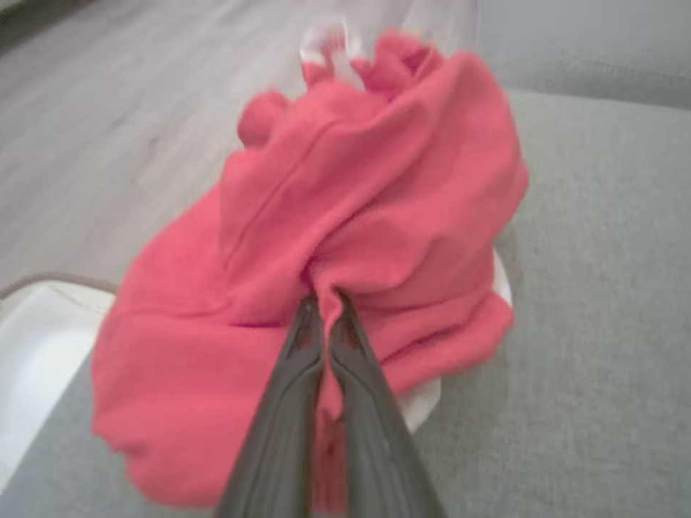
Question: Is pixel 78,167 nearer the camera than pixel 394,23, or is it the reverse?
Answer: pixel 78,167

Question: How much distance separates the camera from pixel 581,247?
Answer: 16.9 cm

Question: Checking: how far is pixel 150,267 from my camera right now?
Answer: 12.5 cm

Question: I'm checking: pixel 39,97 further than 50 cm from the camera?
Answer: yep

